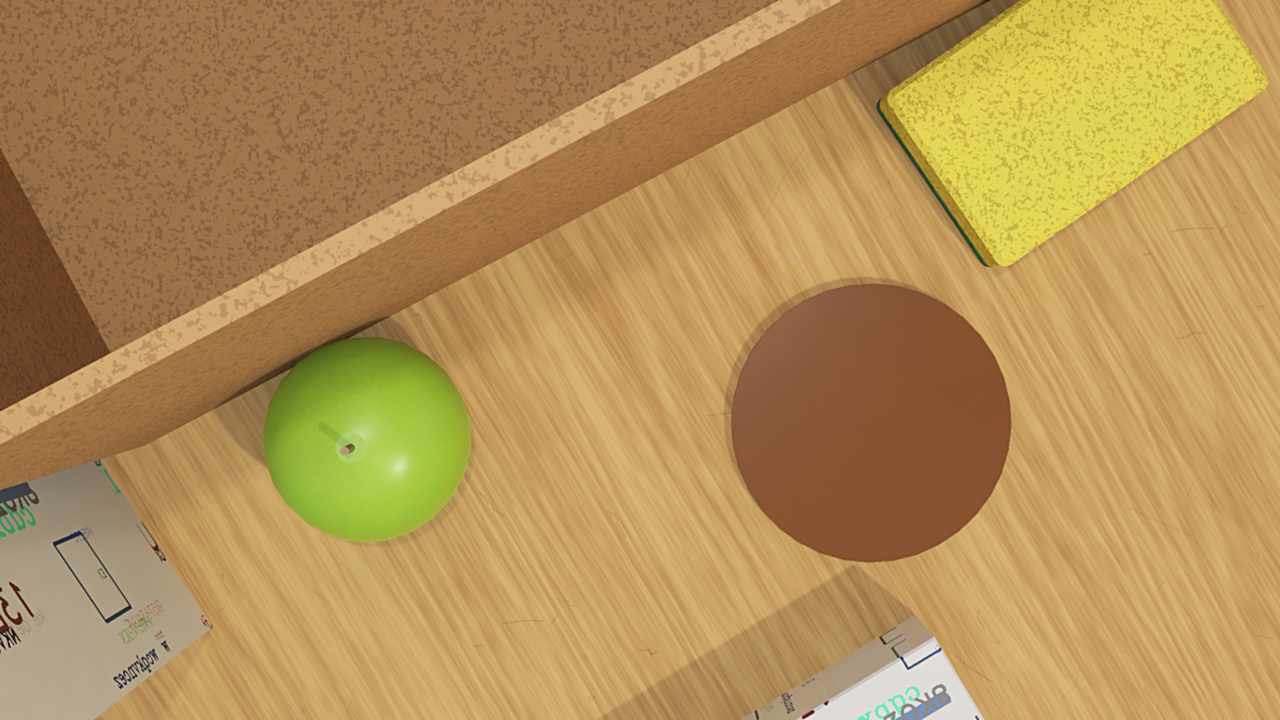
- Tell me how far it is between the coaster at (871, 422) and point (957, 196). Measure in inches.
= 3.1
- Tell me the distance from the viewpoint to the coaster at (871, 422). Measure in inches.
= 20.8
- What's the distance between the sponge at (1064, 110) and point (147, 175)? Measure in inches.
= 11.5
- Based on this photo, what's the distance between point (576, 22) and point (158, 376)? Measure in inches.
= 9.1
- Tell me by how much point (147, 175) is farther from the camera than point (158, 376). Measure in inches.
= 7.3
